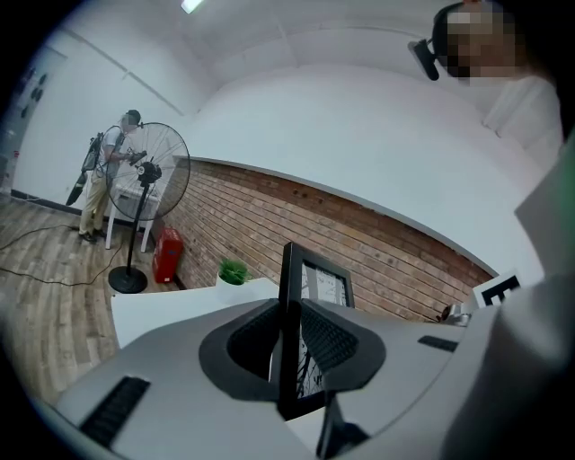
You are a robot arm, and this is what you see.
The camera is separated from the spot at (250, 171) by 111.2 cm.
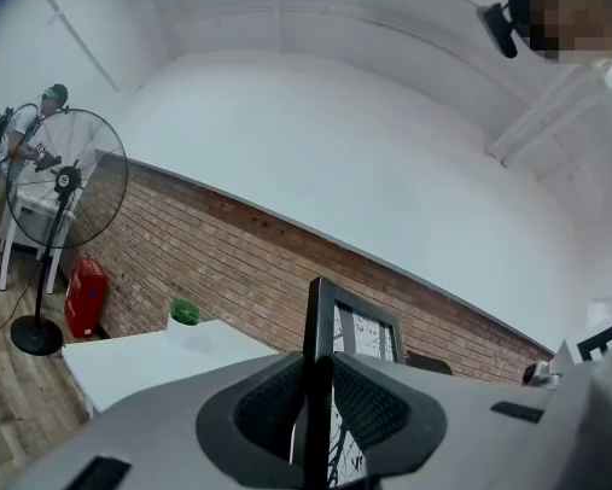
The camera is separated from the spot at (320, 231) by 92.6 cm.
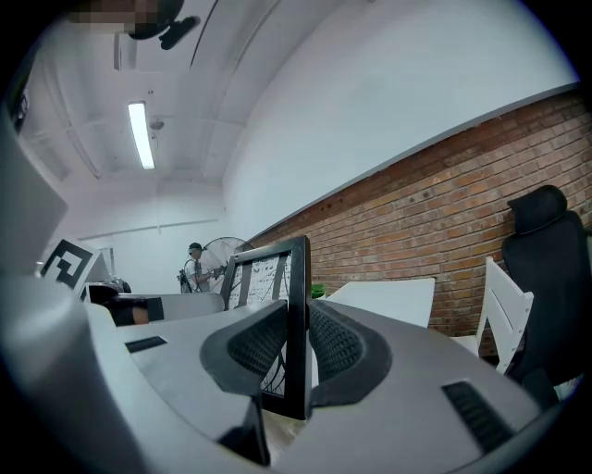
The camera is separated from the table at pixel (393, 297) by 58.2 cm.
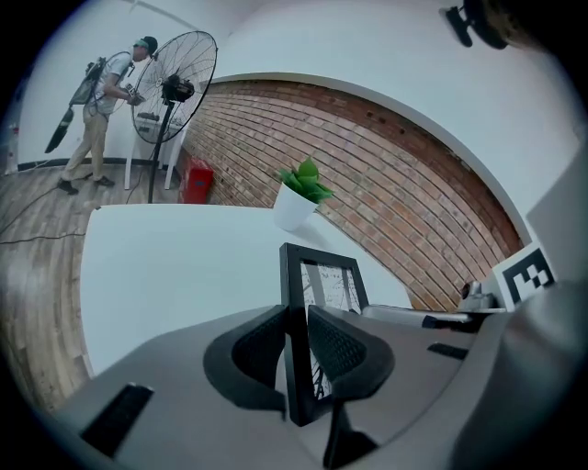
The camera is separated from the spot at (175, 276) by 11.9 cm.
